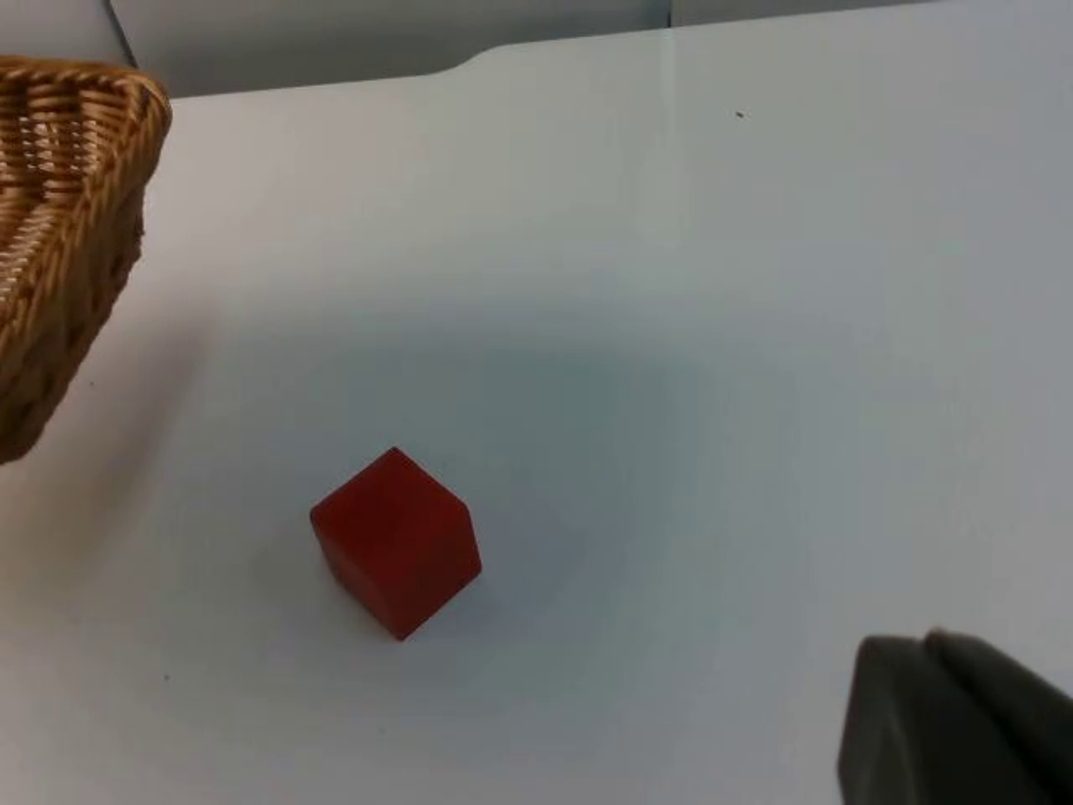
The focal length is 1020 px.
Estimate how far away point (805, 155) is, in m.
0.63
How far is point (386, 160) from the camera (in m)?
0.67
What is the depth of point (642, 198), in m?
0.62
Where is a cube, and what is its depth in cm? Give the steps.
Location: (398, 542)
Endpoints: (348, 481), (450, 599)
Span in the image = √((450 − 348)² + (599 − 481)²) = 156 px
True span ≈ 6.8 cm
Depth = focal length × true span ÷ span in the image = 1020 × 6.8 ÷ 156 = 44.5 cm
